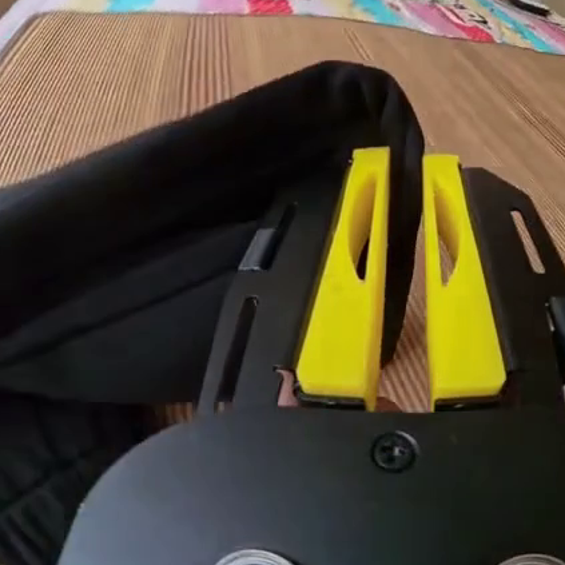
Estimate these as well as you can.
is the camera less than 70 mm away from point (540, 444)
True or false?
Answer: True.
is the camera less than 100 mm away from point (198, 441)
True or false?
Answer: True.
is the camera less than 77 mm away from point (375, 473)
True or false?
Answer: True.
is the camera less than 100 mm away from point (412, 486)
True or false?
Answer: True.
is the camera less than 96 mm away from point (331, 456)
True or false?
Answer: True.
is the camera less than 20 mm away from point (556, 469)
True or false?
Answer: False.
